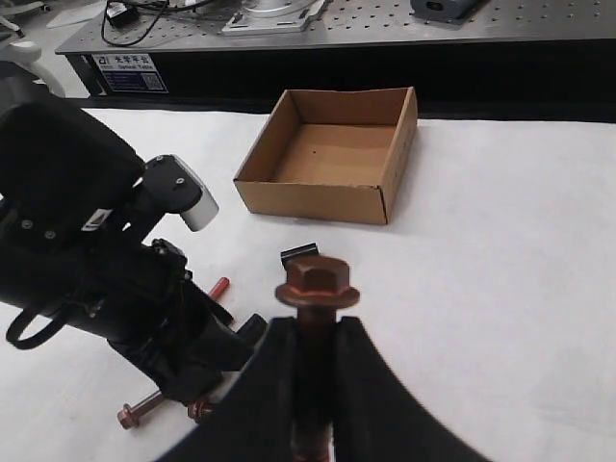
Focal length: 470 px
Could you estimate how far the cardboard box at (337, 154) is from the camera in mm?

507

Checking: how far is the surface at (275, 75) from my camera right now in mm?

621

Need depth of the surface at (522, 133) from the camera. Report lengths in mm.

468

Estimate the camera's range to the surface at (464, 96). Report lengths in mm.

547

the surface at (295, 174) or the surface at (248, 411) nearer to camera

surface at (248, 411)

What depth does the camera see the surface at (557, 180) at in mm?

420

